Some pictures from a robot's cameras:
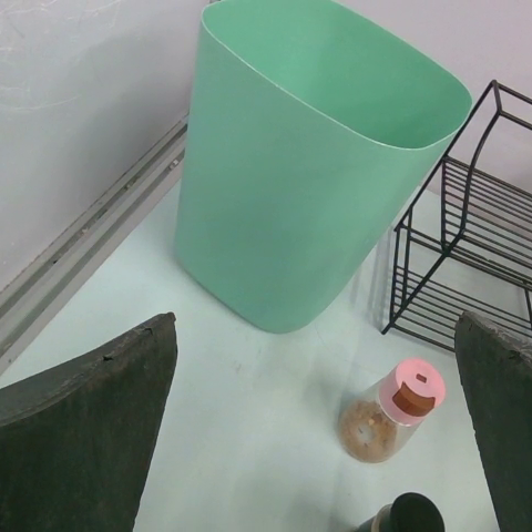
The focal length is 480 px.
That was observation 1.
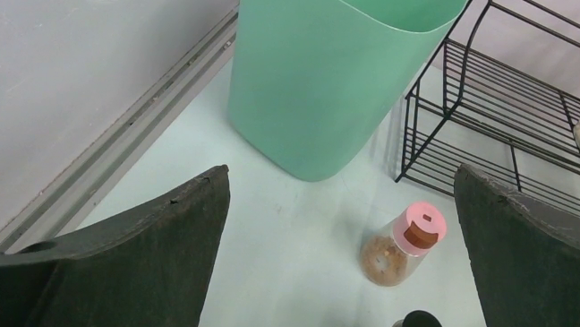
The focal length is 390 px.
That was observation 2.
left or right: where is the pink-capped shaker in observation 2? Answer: Right.
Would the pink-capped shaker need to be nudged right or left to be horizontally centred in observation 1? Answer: Left.
